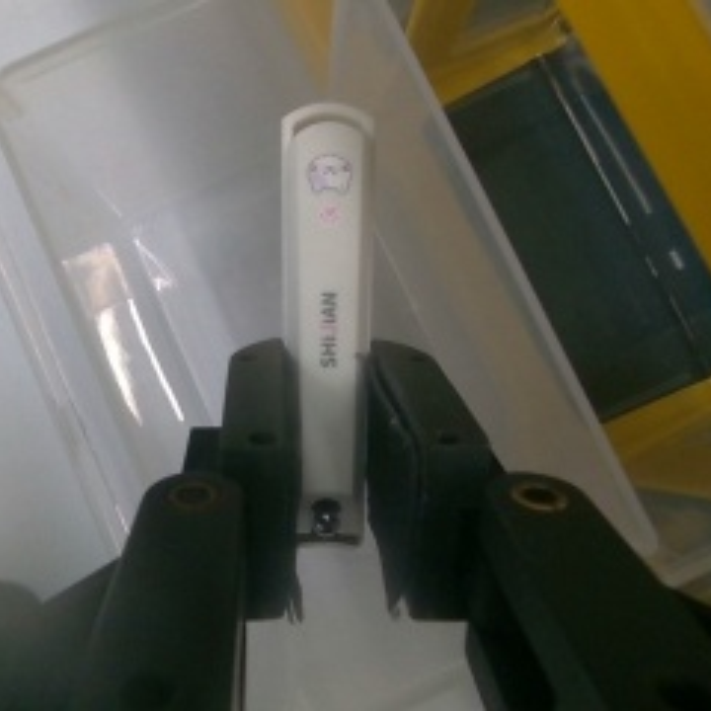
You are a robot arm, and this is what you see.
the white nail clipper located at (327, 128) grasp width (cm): 1
